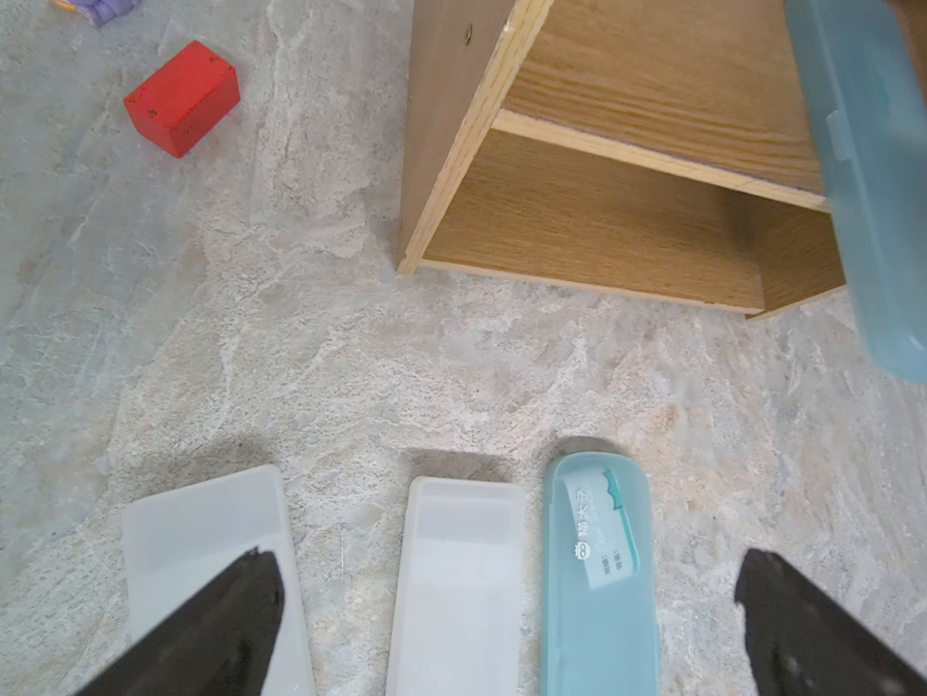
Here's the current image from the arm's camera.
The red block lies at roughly 28.5 centimetres from the camera.
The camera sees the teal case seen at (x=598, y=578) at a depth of 30.4 centimetres.
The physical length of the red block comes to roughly 6.1 centimetres.
